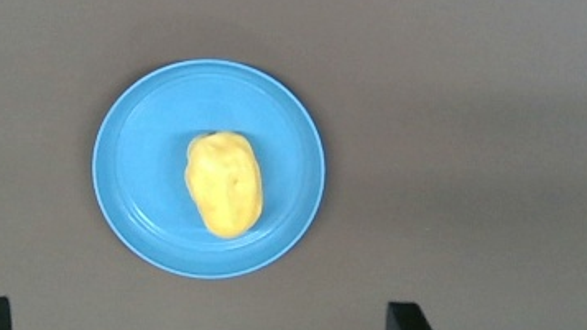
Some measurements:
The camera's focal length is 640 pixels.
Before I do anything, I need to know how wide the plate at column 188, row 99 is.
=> 20.0 cm.
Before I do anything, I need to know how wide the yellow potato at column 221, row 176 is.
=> 5.8 cm.
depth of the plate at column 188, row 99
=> 54.4 cm.
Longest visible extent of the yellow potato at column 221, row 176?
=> 8.6 cm.
